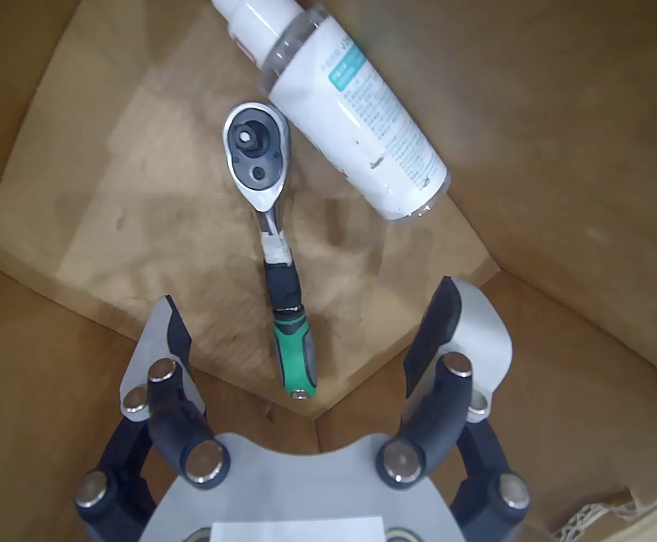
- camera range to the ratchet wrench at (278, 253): 151 mm
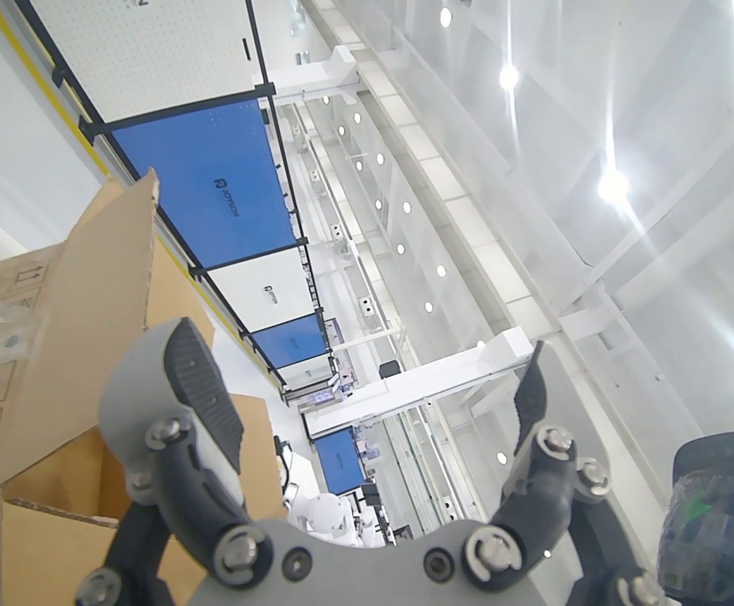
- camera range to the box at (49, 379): 205 mm
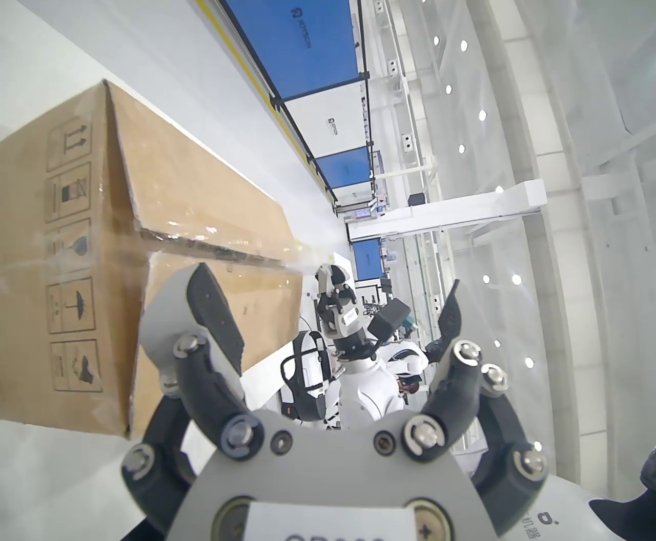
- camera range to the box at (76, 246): 134 mm
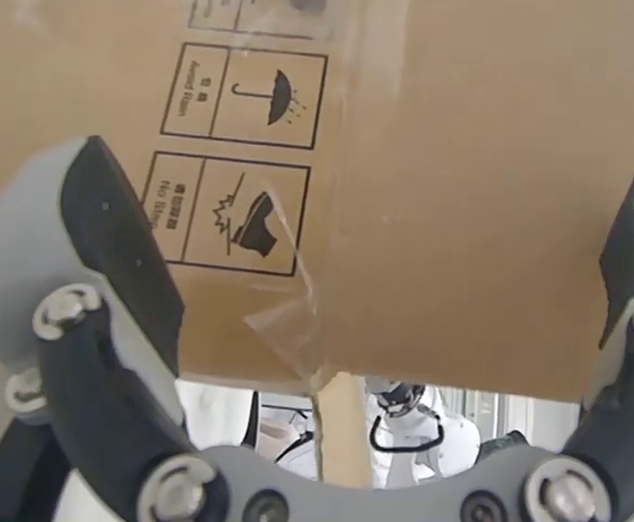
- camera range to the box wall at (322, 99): 155 mm
